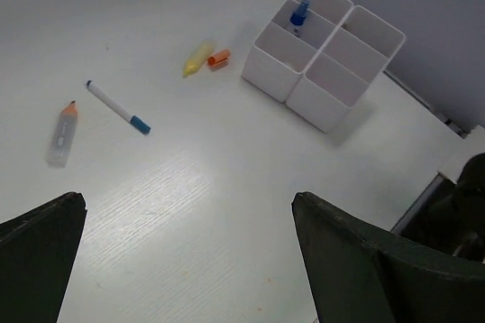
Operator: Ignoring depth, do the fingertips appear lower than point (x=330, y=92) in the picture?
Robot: Yes.
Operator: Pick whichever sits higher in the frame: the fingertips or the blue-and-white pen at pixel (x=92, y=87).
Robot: The blue-and-white pen at pixel (x=92, y=87).
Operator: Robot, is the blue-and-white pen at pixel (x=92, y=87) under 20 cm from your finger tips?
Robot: No.
